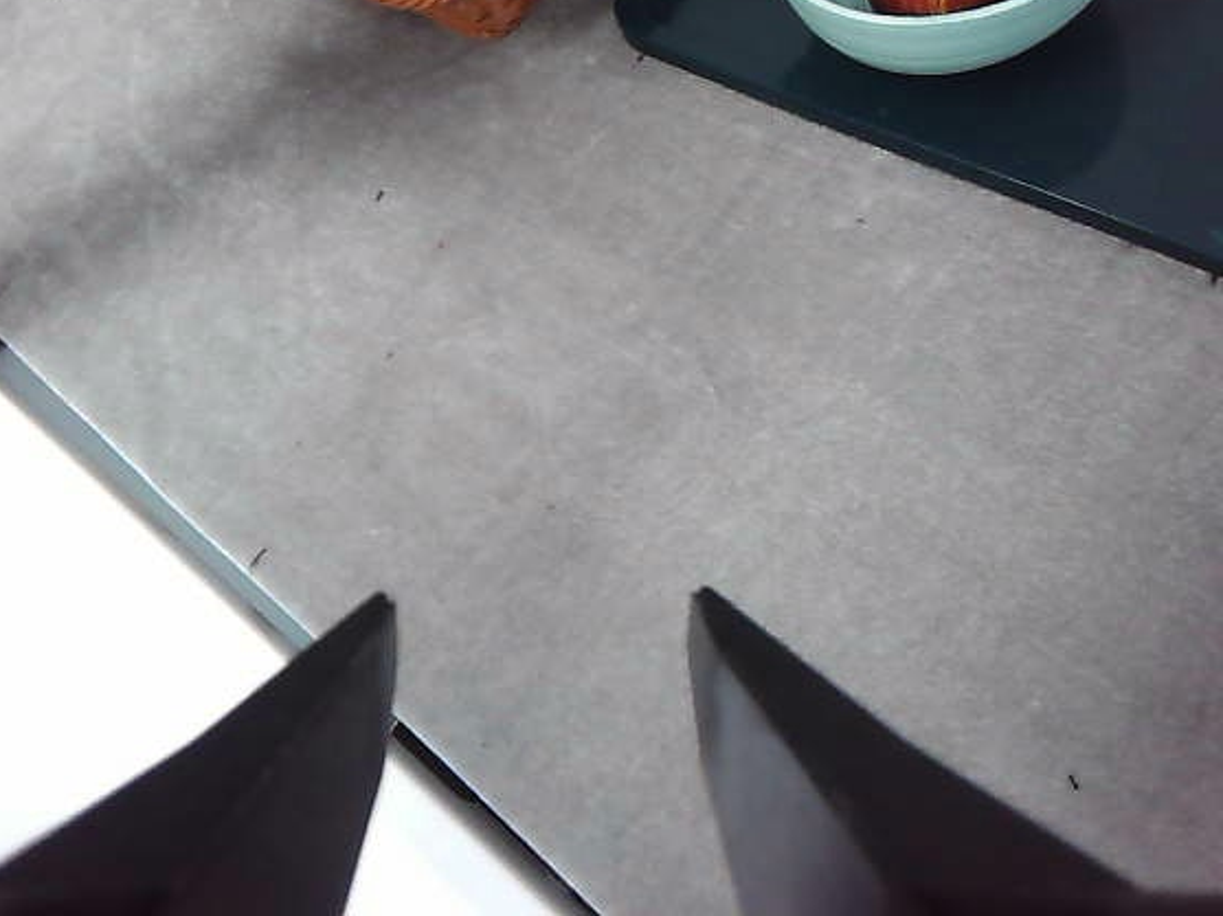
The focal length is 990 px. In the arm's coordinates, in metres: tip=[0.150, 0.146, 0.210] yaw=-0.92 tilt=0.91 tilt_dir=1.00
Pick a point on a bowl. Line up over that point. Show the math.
Bowl: at (916, 38)
Spot straight below the gripper: (803, 775)
Gap right in the picture: about 0.064 m
Gap up in the picture: about 0.200 m
Picture right, in the arm's axes = (cos(yaw), sin(yaw)) = (cos(-0.92), sin(-0.92)) = (0.606, -0.796)
Picture up, in the arm's axes = (-sin(yaw), cos(yaw)) = (0.796, 0.606)
Move = gap right * picture right + gap up * picture up = 0.064 * (0.606, -0.796) + 0.200 * (0.796, 0.606) = (0.198, 0.070) m
Target = tip + move = (0.150, 0.146) + (0.198, 0.070) = (0.348, 0.216) m
Distance to move = sqrt(0.198^2 + 0.070^2) = 0.210 m
Already lined up (within 0.02 m)? 0.210 >= 0.02, so no
